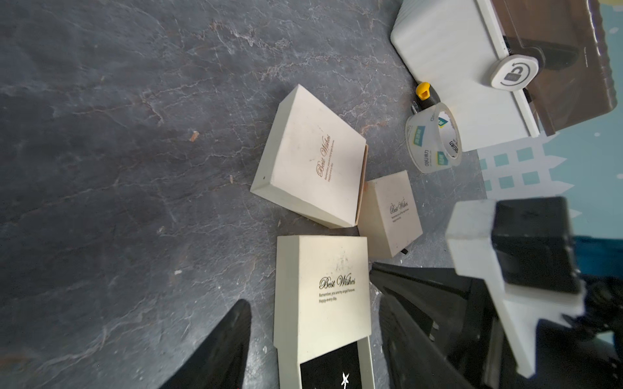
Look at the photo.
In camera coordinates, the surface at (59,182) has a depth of 11.7 cm.
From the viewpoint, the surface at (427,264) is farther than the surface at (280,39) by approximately 10.4 cm.
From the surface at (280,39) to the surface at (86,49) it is 16.1 cm.
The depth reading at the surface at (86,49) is 13.4 cm.
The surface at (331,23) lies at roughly 29.4 cm from the camera.
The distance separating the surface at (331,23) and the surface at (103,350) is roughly 36.7 cm.
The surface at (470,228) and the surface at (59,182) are 21.9 cm apart.
